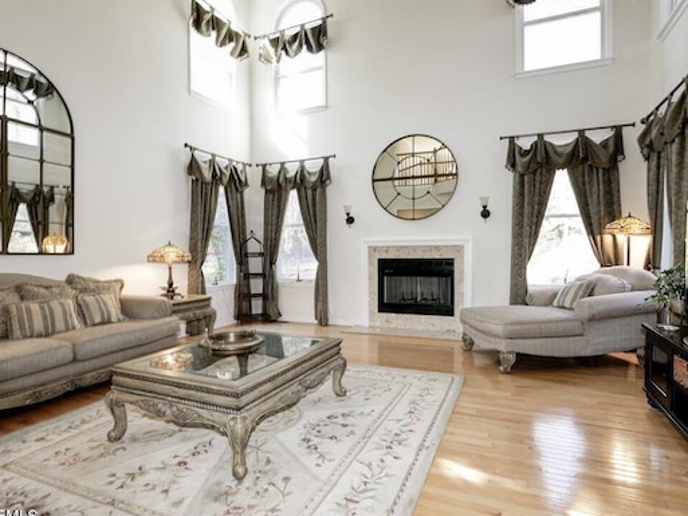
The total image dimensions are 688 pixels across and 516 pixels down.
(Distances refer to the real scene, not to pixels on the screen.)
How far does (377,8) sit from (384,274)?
3928 mm

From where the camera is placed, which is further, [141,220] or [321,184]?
[321,184]

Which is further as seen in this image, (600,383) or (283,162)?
(283,162)

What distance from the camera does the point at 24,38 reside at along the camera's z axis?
3.86 m

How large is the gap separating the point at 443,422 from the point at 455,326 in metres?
3.22

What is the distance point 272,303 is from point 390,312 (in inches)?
74.1

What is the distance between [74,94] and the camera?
4.30 meters

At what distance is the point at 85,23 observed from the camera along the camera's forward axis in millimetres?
4404

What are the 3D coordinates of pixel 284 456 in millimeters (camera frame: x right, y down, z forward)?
(-333, 1115, 2398)

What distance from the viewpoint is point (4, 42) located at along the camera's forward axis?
146 inches

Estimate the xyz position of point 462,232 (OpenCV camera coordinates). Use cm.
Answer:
(162, -35, 592)

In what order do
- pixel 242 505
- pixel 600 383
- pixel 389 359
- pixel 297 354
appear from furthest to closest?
1. pixel 389 359
2. pixel 600 383
3. pixel 297 354
4. pixel 242 505

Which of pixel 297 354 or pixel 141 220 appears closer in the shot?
pixel 297 354

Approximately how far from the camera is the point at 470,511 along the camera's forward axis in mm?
1933

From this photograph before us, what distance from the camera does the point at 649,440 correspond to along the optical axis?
2.65 meters

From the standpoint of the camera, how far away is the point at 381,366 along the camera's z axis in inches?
167

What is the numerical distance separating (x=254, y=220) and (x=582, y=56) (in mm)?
5121

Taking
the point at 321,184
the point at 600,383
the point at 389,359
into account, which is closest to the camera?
the point at 600,383

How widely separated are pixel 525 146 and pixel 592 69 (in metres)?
1.17

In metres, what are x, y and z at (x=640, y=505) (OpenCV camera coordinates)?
(1.34, 1.12, 1.98)

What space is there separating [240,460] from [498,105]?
539 cm

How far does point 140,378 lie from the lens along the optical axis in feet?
7.86

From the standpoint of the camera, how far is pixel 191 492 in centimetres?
204
